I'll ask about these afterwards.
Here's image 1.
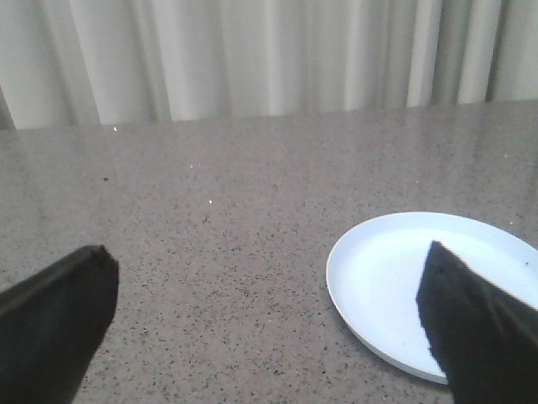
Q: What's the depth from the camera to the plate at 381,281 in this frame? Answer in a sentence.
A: The distance from the camera to the plate at 381,281 is 375mm.
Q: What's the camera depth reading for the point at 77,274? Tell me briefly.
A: The point at 77,274 is at a depth of 84mm.
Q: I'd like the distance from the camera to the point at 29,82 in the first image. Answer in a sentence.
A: The camera is separated from the point at 29,82 in the first image by 722mm.
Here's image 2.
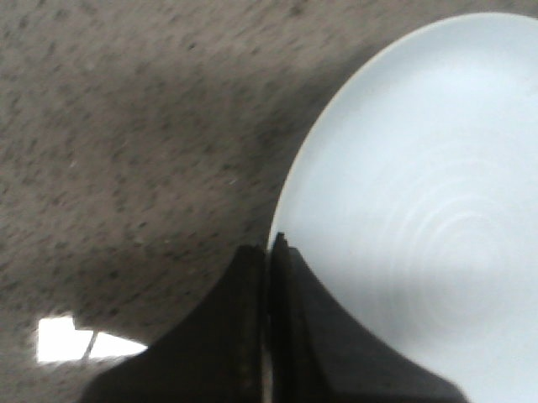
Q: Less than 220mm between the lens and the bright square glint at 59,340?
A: yep
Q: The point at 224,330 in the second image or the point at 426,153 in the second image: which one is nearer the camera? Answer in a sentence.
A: Of the point at 224,330 in the second image and the point at 426,153 in the second image, the lower depth value goes to the point at 224,330 in the second image.
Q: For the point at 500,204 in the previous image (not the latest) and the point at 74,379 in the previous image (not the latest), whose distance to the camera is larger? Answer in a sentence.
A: Of the point at 500,204 in the previous image (not the latest) and the point at 74,379 in the previous image (not the latest), the camera is farther from the point at 500,204 in the previous image (not the latest).
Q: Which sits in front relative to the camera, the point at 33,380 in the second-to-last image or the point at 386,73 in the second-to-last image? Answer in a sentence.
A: Looking at the point at 33,380 in the second-to-last image and the point at 386,73 in the second-to-last image, the camera sits closer to the point at 33,380 in the second-to-last image.
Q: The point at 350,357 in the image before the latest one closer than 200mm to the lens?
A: nope
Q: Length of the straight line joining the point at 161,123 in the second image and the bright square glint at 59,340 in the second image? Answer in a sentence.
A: The segment joining the point at 161,123 in the second image and the bright square glint at 59,340 in the second image has a length of 84mm.
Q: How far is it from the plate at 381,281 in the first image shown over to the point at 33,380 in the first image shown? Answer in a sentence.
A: In the real scene, the plate at 381,281 in the first image shown and the point at 33,380 in the first image shown are separated by 335mm, point to point.
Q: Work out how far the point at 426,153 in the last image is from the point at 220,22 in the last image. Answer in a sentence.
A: The distance separating the point at 426,153 in the last image and the point at 220,22 in the last image is roughly 96mm.
